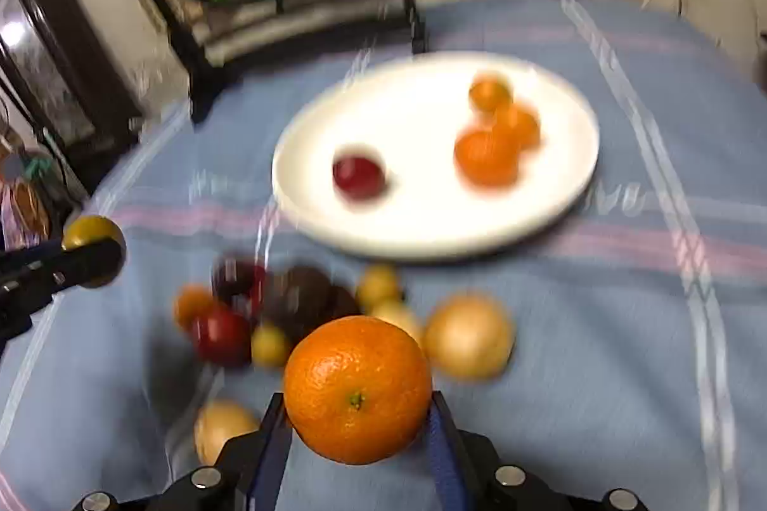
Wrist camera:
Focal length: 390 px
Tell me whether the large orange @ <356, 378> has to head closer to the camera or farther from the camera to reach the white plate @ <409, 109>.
farther
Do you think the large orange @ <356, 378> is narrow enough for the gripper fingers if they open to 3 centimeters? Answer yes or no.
no
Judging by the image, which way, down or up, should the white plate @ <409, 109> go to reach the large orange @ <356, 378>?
down
